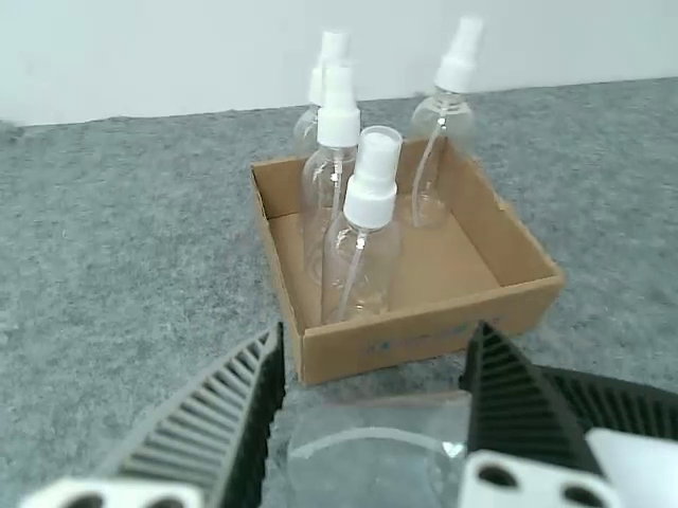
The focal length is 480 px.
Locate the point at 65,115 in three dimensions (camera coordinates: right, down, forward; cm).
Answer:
(-22.6, -11.8, 39.8)

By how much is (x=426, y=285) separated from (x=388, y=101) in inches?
10.26

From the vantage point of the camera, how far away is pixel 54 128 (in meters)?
0.383

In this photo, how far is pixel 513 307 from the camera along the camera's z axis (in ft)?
0.811

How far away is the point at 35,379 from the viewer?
0.840 ft

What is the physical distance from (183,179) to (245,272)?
9.8 centimetres

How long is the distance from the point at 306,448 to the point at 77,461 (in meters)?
0.110

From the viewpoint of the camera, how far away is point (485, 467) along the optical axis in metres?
0.074

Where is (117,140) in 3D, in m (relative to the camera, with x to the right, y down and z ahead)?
(-0.171, -0.091, 0.371)

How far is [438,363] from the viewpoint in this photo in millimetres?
259

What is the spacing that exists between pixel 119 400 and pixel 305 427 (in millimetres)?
98

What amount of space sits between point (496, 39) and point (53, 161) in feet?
1.305

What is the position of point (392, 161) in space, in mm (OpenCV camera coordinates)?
(24, -42, 207)

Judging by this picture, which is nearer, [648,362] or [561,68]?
[648,362]

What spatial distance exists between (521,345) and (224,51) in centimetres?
36.0

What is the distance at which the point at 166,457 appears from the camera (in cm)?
8.1

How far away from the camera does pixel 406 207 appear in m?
0.328

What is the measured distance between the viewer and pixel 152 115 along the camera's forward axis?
43.0 centimetres

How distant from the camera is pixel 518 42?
1.493 feet

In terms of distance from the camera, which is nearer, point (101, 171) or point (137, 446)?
point (137, 446)

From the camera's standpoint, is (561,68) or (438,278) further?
(561,68)

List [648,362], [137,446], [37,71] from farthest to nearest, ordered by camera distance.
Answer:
[37,71] > [648,362] > [137,446]

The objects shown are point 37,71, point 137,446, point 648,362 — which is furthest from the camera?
point 37,71
